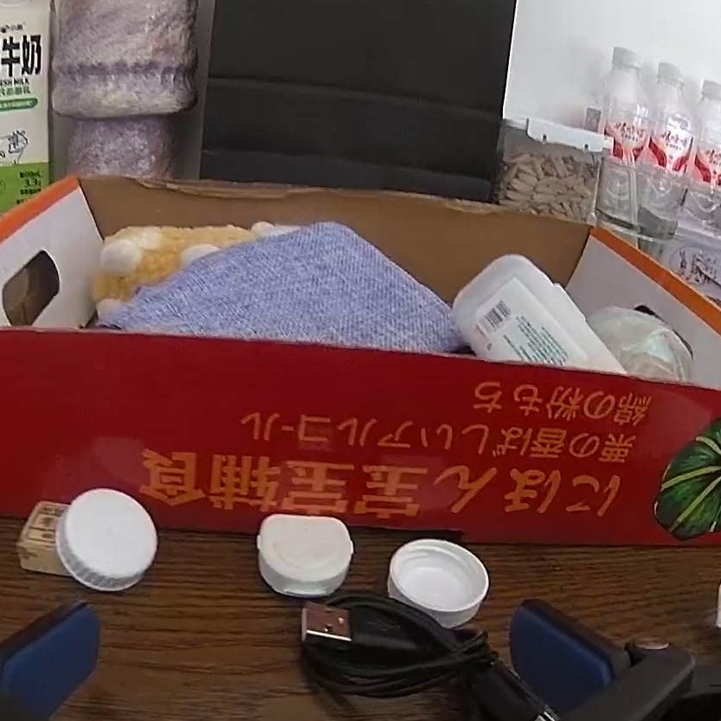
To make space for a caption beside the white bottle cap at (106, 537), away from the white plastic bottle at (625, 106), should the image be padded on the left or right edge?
Left.
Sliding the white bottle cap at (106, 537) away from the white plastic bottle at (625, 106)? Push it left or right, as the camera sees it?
Left.
